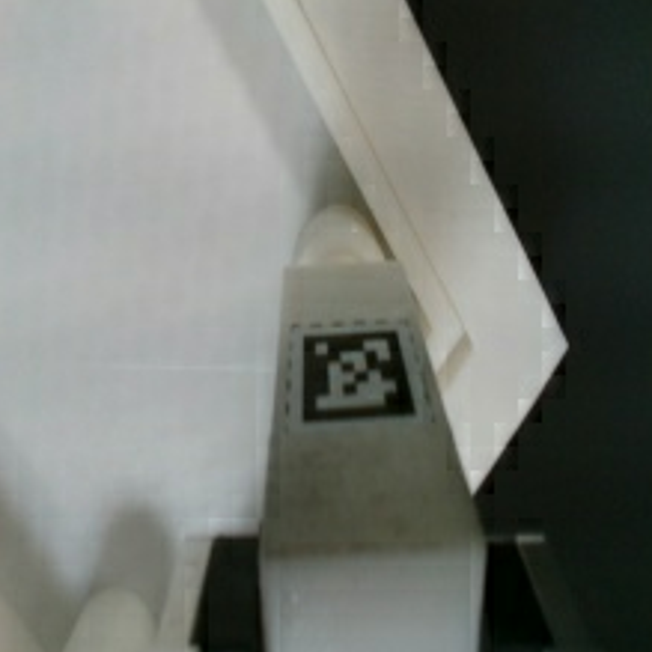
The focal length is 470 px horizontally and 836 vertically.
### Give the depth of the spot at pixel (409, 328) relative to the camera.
91 mm

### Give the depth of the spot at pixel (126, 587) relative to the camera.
174 mm

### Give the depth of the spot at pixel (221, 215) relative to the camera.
154 mm

